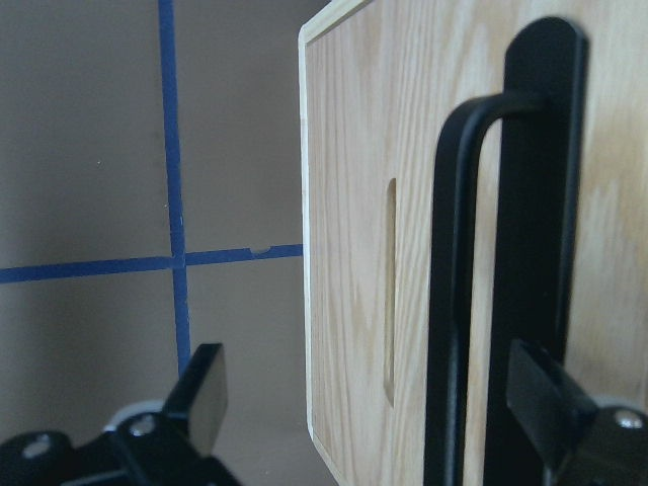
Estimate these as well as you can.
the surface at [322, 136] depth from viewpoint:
0.330 metres
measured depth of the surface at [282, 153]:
0.369 metres
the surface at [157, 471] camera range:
0.083 metres
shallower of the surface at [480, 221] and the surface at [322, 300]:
the surface at [480, 221]
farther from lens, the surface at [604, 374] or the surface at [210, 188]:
the surface at [210, 188]
